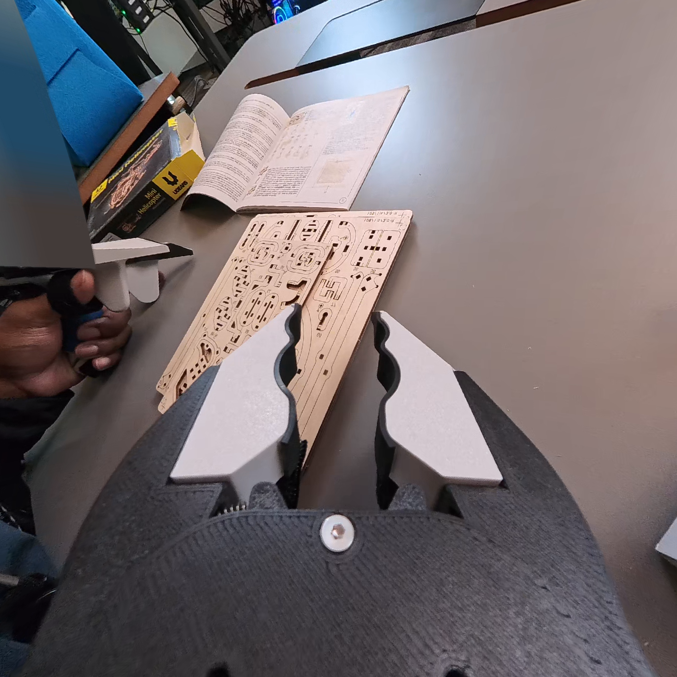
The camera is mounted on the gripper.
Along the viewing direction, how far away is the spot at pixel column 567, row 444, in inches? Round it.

5 in

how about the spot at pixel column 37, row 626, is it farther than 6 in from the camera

Yes

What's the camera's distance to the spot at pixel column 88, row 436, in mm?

274 mm

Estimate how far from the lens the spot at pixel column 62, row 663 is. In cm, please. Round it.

4 cm

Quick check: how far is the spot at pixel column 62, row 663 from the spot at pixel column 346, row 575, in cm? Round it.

4 cm

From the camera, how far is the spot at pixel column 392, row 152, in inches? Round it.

9 in

